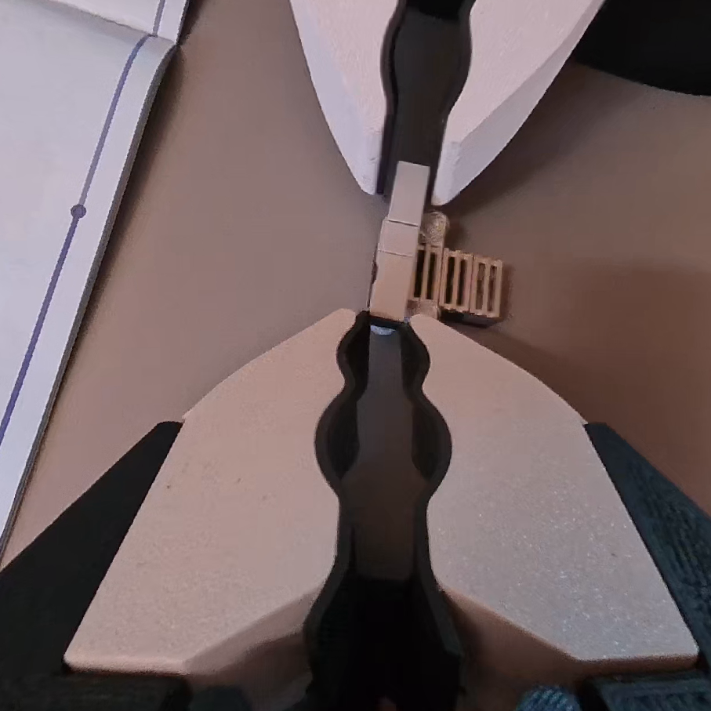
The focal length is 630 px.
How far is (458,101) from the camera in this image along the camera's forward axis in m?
0.135

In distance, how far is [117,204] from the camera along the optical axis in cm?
15.7

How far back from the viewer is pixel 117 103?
0.520 ft

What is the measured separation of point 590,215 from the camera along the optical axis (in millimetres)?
181

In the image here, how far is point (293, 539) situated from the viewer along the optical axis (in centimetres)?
7.6

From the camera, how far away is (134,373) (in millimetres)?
148

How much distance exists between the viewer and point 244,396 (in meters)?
0.102

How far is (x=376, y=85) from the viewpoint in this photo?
13.6 cm
